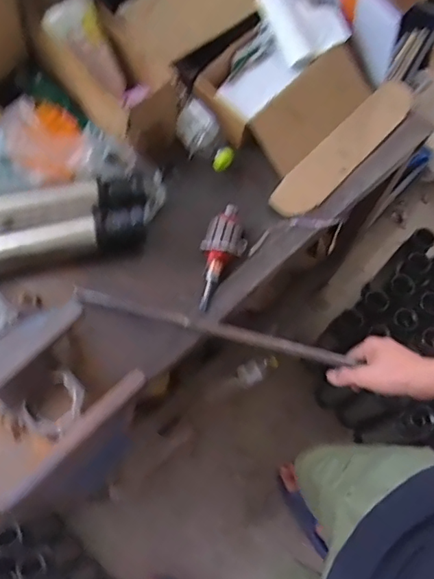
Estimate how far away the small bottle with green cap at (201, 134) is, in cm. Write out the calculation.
Edge pixels: (182, 105), (223, 171)
Physical span ≈ 13.3 cm
Apparent span = √((223 − 182)² + (171 − 105)²) = 78 px
Focal length ≈ 520 px
Distance = focal length × physical span / apparent span = 520 × 13.3 / 78 = 88.7 cm
